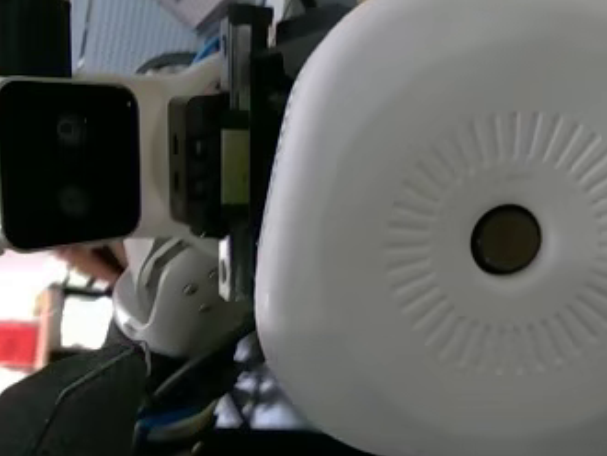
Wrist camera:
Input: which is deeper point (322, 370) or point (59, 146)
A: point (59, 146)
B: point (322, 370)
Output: A
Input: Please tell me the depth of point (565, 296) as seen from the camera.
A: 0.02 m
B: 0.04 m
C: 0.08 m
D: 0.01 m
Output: C
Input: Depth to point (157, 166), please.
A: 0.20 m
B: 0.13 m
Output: A
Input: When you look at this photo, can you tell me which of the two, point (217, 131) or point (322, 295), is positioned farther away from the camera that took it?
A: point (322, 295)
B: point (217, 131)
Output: B
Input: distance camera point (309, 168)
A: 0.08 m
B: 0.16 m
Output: A
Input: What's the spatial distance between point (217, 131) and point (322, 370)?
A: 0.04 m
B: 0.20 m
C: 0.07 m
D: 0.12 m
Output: D
